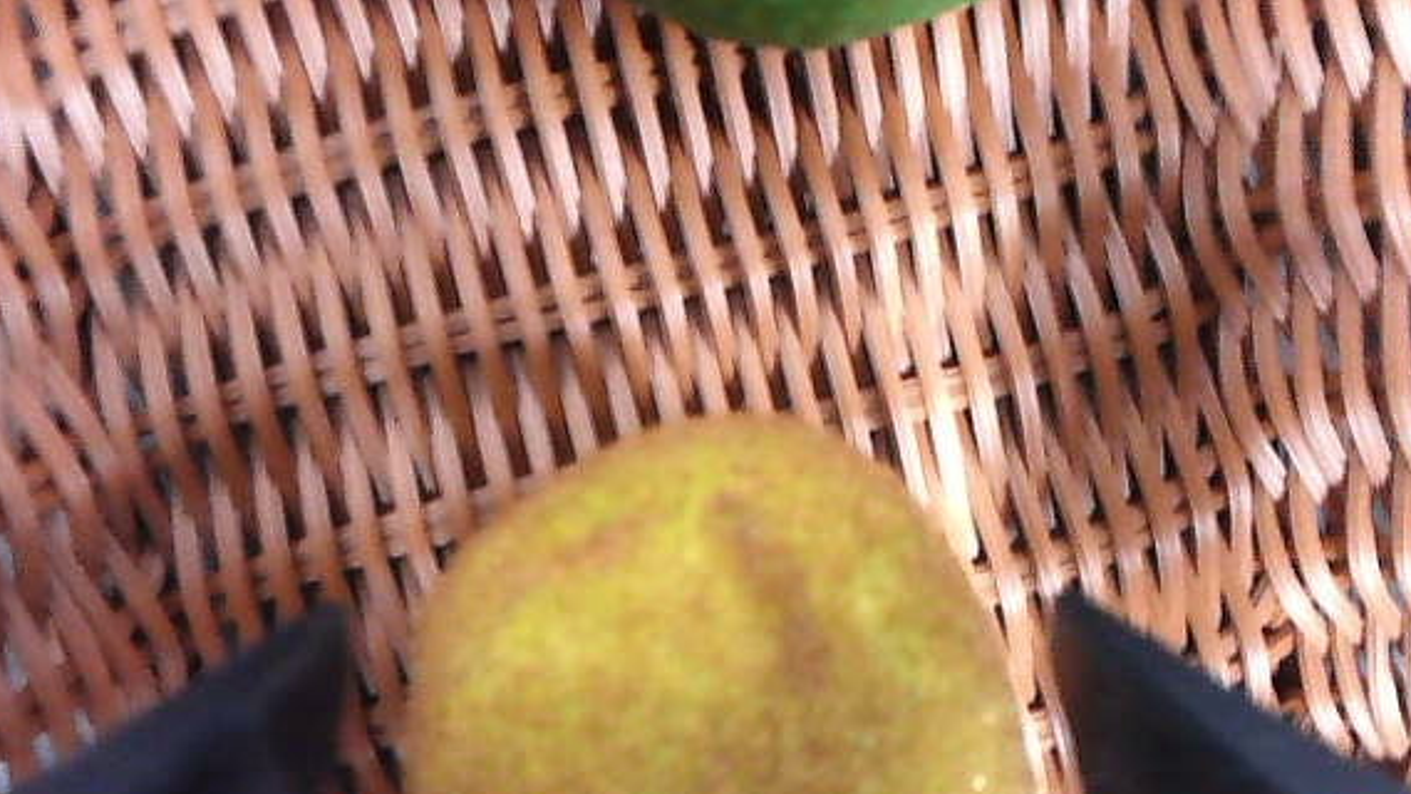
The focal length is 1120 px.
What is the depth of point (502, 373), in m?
0.135
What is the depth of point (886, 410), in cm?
13.8
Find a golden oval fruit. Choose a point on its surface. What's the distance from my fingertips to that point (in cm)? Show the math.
Where the fingertips would meet: pixel (712, 626), depth: about 12.3 cm
Golden oval fruit: pixel (725, 705), depth: about 9.1 cm
Forward = object depth - fingertip depth = 9.1 - 12.3 = -3.2 cm
Right of the fingertips: about 0.1 cm
Down from the fingertips: about -0.1 cm
Straight-line distance = sqrt(forward^2 + right^2 + down^2) = sqrt((-3.2)^2 + 0.1^2 + (-0.1)^2) = 3.2 cm
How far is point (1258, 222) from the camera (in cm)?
13.0
